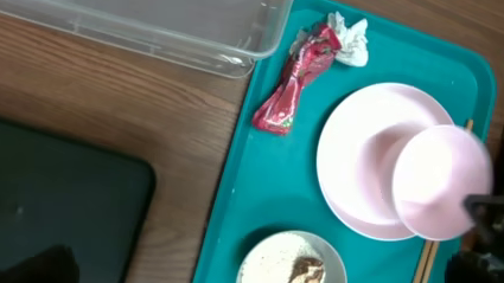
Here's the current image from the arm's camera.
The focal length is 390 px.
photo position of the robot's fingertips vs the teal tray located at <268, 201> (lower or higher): lower
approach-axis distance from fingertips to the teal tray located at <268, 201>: 29.9 cm
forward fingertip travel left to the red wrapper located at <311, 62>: 35.3 cm
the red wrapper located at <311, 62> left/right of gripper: right
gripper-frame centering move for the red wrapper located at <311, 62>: right: 5.4 cm, down: 5.0 cm
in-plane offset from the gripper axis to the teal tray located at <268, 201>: right: 0.7 cm, down: 20.2 cm
